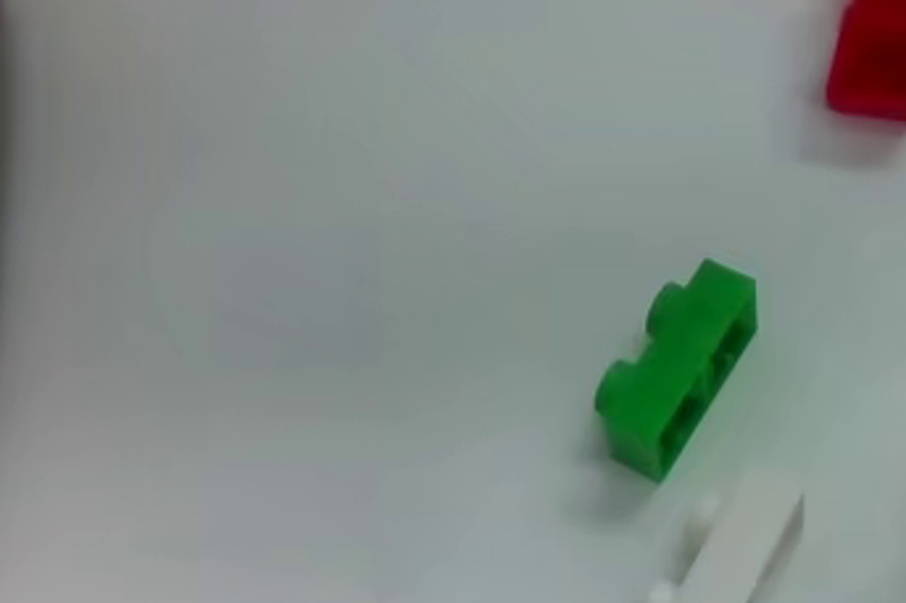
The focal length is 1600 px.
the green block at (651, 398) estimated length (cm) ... 3.4
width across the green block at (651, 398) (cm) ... 1.3
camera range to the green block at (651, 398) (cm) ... 24.0
